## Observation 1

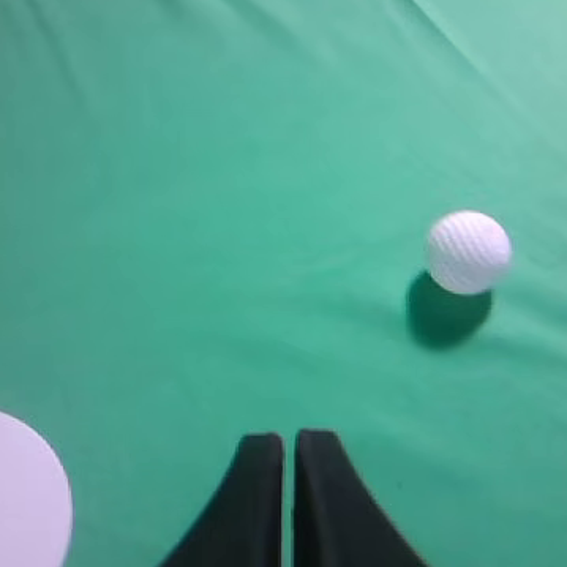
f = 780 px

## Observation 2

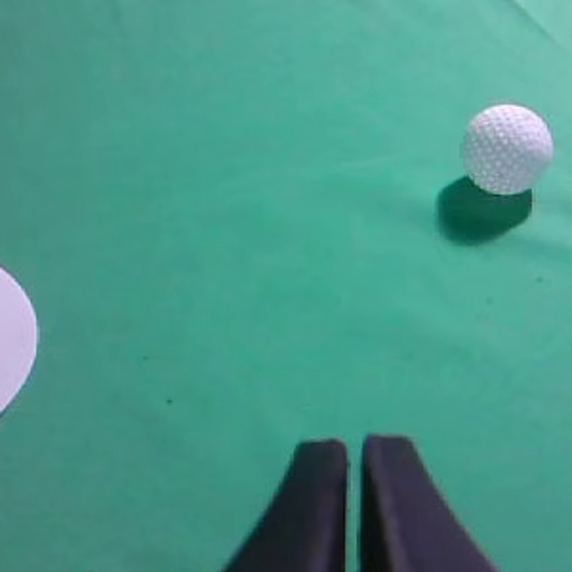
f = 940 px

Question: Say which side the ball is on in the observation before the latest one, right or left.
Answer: right

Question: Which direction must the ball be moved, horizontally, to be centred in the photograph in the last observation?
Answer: left

